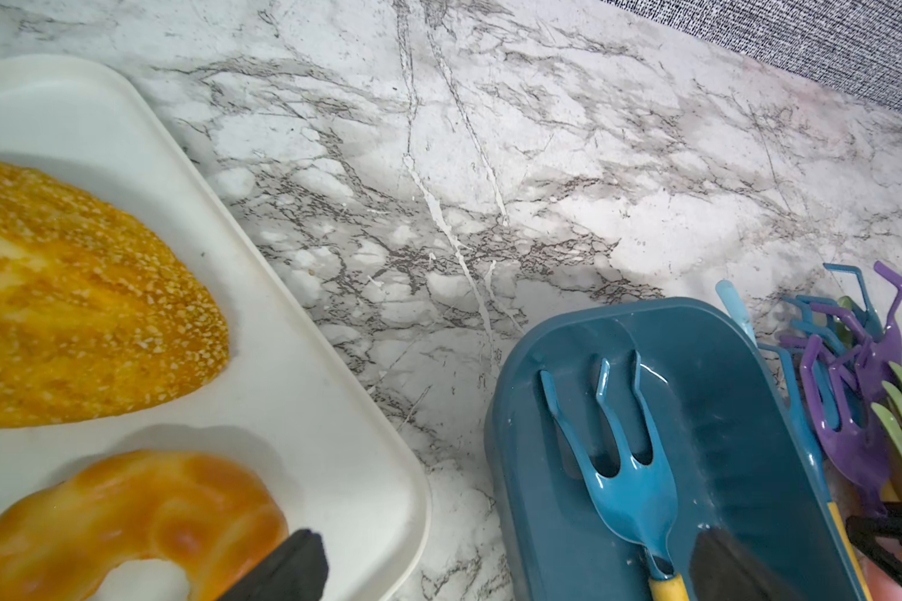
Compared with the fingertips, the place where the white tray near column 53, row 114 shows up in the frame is higher.
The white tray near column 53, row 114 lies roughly 29.3 cm from the fingertips.
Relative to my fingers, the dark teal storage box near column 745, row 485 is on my right.
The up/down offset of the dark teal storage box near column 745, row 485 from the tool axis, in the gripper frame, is 9.1 cm down.
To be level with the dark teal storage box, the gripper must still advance 10.0 cm.
